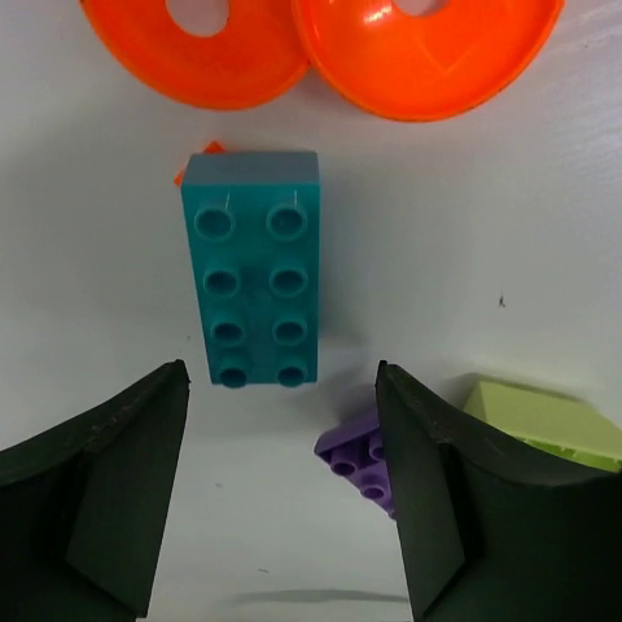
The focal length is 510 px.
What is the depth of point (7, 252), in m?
0.161
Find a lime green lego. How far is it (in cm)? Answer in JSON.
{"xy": [551, 421], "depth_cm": 15.1}
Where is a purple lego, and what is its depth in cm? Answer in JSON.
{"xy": [351, 454], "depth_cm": 16.6}
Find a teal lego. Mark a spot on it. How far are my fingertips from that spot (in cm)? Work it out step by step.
Where the fingertips would meet: pixel (279, 374), depth ≈ 14.9 cm
Teal lego: pixel (252, 266), depth ≈ 12.2 cm
Forward = object depth - fingertip depth = 12.2 - 14.9 = -2.7 cm
Right of the fingertips ≈ -0.5 cm
Down from the fingertips ≈ -2.9 cm
Distance = sqrt(forward^2 + right^2 + down^2) = sqrt((-2.7)^2 + (-0.5)^2 + (-2.9)^2) = 4.0 cm
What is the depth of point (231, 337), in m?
0.135
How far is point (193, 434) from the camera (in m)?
0.204
